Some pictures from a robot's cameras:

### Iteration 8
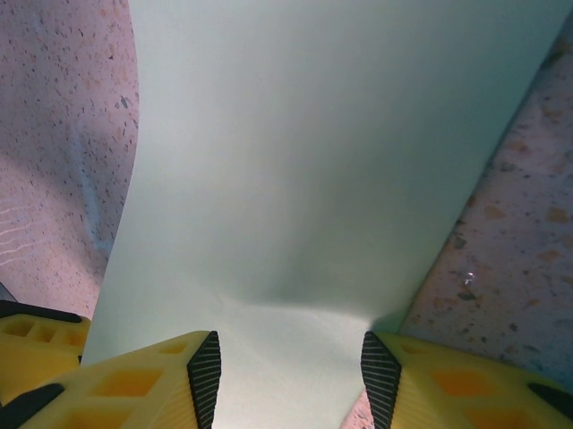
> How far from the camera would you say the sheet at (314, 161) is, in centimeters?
about 8.6 centimetres
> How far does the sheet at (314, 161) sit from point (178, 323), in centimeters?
about 11.3 centimetres
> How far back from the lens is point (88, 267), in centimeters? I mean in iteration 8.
about 21.6 centimetres
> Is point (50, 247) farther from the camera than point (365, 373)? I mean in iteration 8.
yes

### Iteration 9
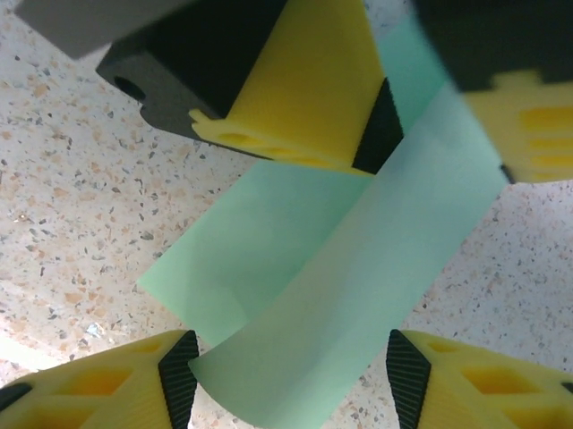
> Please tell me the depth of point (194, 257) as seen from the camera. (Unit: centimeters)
about 13.7 centimetres

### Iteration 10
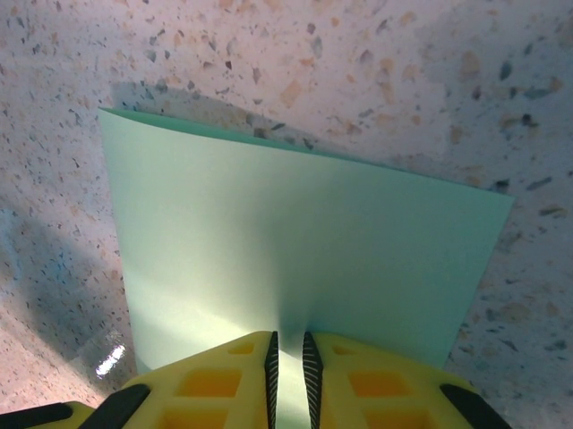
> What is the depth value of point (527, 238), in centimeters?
about 6.0 centimetres
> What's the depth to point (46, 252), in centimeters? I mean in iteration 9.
about 12.4 centimetres
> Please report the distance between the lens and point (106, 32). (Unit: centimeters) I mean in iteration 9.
about 4.1 centimetres
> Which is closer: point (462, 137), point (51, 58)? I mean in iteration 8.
point (462, 137)
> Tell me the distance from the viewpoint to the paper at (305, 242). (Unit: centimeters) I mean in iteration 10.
about 8.0 centimetres
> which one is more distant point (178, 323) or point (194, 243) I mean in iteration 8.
point (178, 323)
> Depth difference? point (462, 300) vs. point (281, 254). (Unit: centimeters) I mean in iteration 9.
about 2.2 centimetres
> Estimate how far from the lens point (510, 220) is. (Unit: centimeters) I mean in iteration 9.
about 17.9 centimetres
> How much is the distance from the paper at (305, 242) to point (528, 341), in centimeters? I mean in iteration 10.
about 4.8 centimetres
